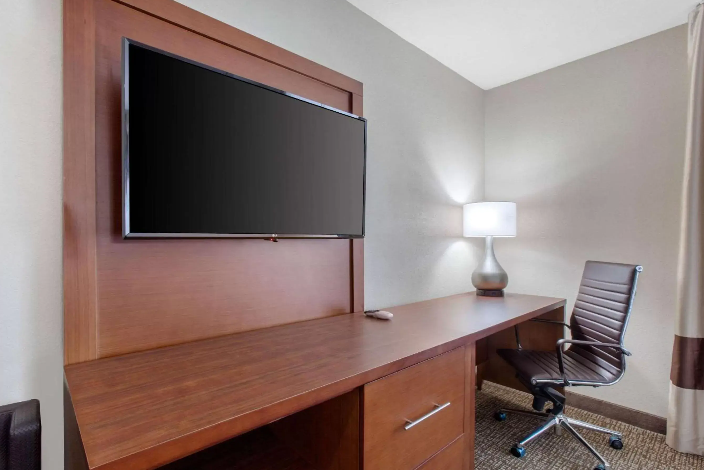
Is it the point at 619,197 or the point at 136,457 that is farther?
the point at 619,197

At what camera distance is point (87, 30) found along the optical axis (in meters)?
1.06

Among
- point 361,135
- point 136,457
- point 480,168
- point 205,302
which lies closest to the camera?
point 136,457

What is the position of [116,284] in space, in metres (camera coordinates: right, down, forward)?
(-0.76, 0.16, 1.13)

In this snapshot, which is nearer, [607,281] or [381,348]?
[381,348]

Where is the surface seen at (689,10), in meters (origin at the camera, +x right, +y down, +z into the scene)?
(1.96, -1.30, 2.02)

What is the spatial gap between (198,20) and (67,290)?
1.04 metres

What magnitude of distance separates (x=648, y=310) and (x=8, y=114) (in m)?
3.28

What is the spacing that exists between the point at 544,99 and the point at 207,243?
2.75m

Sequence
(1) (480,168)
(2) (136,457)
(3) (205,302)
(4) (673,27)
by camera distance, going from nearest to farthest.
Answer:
(2) (136,457)
(3) (205,302)
(4) (673,27)
(1) (480,168)

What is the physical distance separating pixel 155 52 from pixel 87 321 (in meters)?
0.87

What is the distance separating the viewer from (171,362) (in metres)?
1.06

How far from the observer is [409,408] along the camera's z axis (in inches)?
45.6

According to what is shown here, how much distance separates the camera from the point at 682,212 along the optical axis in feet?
6.65

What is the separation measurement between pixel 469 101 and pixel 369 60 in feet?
4.15

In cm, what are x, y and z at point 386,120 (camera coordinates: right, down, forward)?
(21, -70, 212)

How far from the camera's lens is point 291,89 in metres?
1.59

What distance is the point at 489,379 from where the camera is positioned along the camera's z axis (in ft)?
9.03

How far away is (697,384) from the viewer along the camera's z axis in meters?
1.97

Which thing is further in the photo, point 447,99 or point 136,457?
point 447,99

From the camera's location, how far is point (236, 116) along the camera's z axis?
4.29 feet

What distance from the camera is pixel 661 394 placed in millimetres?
2215

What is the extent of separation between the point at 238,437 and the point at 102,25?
59.9 inches
